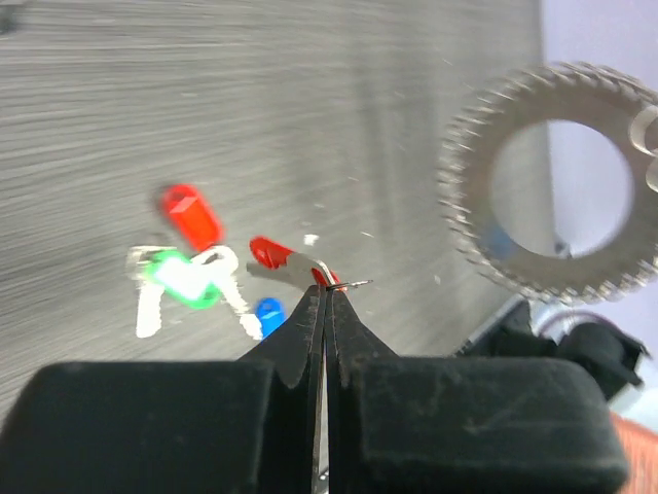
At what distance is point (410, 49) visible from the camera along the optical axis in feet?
1.264

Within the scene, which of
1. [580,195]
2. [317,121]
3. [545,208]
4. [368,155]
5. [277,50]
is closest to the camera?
[277,50]

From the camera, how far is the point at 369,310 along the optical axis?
364 millimetres

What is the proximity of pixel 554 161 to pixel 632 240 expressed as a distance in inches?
18.78

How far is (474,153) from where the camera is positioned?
26.2 centimetres

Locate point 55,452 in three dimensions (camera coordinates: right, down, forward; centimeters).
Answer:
(-2.1, 1.5, 3.0)

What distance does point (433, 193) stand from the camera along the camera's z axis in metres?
0.423

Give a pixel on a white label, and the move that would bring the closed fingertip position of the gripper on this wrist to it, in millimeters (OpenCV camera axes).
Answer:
(281, 258), offset (-18, -13, 21)

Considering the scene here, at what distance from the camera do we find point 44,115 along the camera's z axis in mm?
195

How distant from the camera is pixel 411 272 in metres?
0.405

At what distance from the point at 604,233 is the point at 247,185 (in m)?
0.665

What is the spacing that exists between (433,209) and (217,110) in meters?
0.252

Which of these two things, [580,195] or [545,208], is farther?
[580,195]

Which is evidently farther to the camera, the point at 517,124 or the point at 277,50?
the point at 277,50

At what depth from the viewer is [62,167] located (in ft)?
0.660

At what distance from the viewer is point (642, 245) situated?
0.237m

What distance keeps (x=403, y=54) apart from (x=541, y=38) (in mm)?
355

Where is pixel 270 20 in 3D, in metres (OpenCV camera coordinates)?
(-0.041, -0.160, 0.279)

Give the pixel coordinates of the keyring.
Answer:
[554,184]
